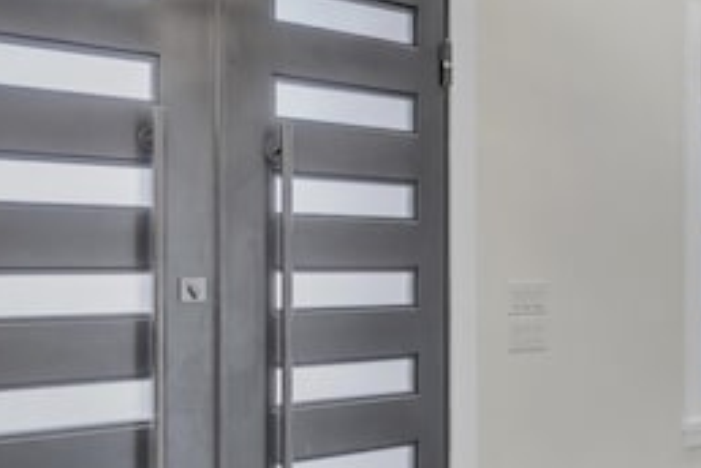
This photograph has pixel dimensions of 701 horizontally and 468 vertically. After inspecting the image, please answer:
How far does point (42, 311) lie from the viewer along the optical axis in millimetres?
2178

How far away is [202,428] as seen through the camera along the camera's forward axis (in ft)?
7.53

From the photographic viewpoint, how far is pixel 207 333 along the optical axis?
2.30 m

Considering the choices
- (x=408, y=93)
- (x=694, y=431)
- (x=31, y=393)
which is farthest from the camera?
(x=694, y=431)

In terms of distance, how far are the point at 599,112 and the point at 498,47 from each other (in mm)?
466

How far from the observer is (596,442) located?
2862mm

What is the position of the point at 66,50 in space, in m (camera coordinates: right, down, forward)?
(-0.63, -0.43, 2.21)

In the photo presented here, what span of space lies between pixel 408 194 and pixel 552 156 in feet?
1.88

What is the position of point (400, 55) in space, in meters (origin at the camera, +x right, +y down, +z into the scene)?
(0.16, -0.52, 2.55)

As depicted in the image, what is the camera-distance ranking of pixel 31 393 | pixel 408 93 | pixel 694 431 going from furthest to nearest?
pixel 694 431, pixel 408 93, pixel 31 393

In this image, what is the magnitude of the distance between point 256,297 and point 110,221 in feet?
1.30

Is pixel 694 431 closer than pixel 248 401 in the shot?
No

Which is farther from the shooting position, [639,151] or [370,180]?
[639,151]

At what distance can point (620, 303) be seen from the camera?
2932mm

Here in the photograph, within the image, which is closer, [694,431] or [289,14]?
[289,14]

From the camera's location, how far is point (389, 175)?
8.26ft

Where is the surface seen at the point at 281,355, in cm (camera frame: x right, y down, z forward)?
(-16, 32, 236)

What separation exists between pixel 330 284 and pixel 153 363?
498 millimetres

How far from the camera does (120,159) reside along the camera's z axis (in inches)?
88.2

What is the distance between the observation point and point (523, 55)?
9.05 ft

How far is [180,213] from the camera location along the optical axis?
2.28 m

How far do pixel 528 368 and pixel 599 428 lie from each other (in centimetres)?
39

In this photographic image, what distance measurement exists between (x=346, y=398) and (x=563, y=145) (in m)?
1.11
